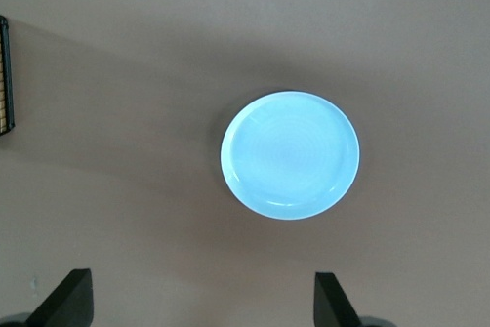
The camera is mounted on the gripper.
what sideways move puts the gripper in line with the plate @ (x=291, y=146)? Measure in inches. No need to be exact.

right: 4

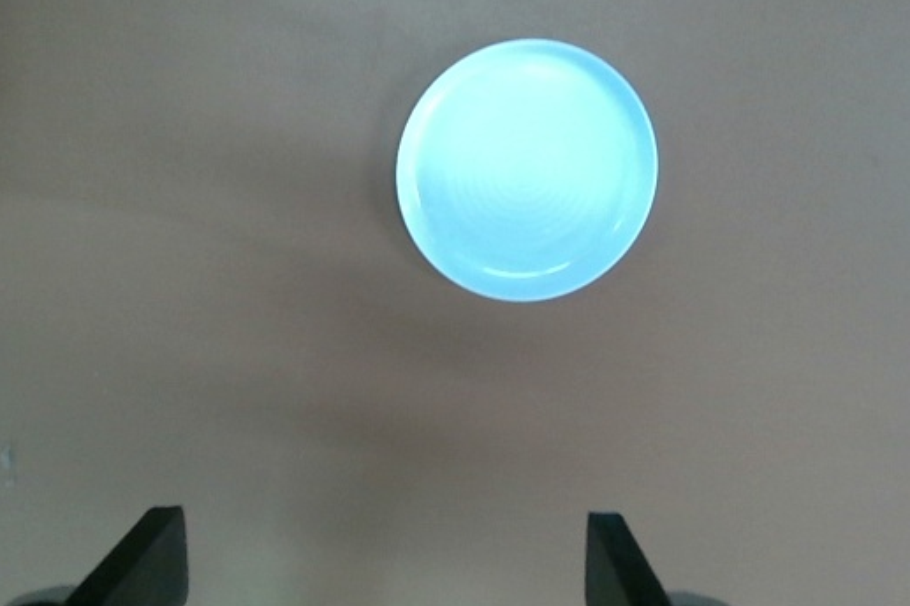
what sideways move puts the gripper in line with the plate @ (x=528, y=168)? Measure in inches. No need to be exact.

right: 3

